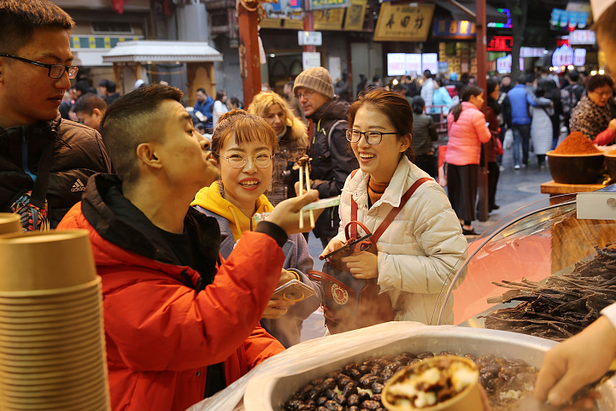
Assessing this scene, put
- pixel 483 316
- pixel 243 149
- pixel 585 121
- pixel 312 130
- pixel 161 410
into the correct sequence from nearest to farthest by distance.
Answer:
pixel 161 410 < pixel 483 316 < pixel 243 149 < pixel 312 130 < pixel 585 121

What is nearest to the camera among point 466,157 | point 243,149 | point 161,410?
point 161,410

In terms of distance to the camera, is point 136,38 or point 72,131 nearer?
point 72,131

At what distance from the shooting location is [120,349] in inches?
55.2

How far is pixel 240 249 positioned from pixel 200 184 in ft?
0.91

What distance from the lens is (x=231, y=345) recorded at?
1.45 m

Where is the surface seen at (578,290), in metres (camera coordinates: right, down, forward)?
(0.98, 0.31, 2.17)

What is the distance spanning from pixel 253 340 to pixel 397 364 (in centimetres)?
51

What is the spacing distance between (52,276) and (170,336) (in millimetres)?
559

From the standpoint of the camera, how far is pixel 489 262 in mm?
2353

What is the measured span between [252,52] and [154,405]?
4156 millimetres

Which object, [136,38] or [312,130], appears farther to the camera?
[136,38]

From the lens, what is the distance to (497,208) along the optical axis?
29.6 feet

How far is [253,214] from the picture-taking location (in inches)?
109

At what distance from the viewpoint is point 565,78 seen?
16496mm

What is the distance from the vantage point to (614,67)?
2.85 ft

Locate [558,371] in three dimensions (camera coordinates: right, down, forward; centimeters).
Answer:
(45, 30, 108)

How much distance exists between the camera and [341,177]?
15.3ft

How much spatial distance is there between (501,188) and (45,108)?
961 cm

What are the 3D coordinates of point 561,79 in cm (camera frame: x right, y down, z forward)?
(765, -378, 1811)

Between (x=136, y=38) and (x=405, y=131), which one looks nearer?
(x=405, y=131)

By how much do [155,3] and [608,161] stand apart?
1457cm

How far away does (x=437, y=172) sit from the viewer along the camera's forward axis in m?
8.79
